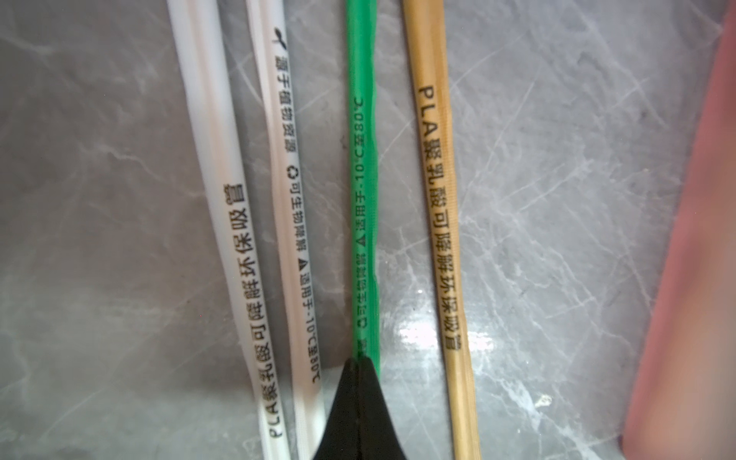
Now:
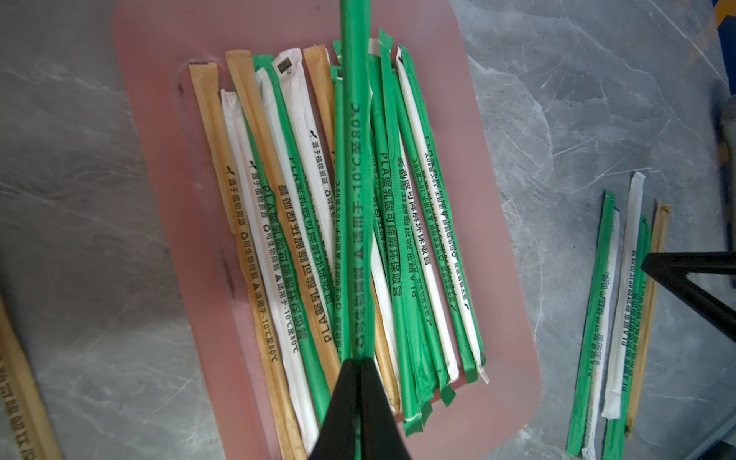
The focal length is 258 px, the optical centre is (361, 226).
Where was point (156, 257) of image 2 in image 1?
[629, 121]
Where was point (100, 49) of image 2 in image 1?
out of view
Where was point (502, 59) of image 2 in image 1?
out of view
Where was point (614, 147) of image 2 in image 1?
out of view
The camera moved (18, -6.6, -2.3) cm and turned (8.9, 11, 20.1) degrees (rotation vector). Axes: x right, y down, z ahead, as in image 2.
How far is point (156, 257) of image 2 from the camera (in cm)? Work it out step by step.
Same point in image 1: (629, 121)
Lens distortion: small
Corrected for the turn = (629, 121) rotated by (-8.9, -11, -20.1) degrees = (497, 115)
Shift in x = 497 − 156 = 341 px
Pixels from centre = 497 − 361 = 136 px
Depth = (focal length × move right − pixels from centre × move ahead) ÷ shift = (258 × 18 − 136 × (-2.3)) ÷ 341 = (4644 − (-312.8)) ÷ 341 = 4956.8 ÷ 341 = 14.5 cm
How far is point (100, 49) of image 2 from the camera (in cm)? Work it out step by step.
Same point in image 1: out of view, so can't triangulate
Depth by eye ≈ 14.2 cm
